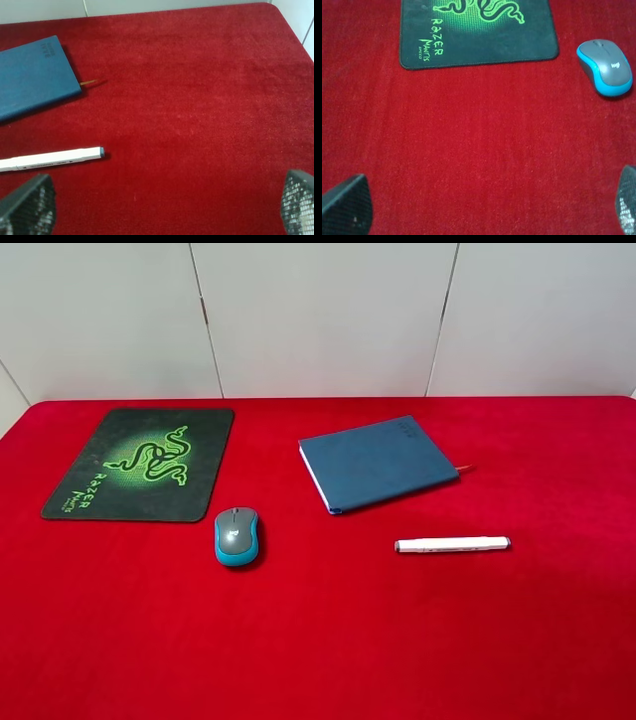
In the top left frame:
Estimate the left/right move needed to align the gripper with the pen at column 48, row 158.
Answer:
I'd say 0.149 m left.
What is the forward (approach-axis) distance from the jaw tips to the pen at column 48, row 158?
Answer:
0.255 m along the approach axis.
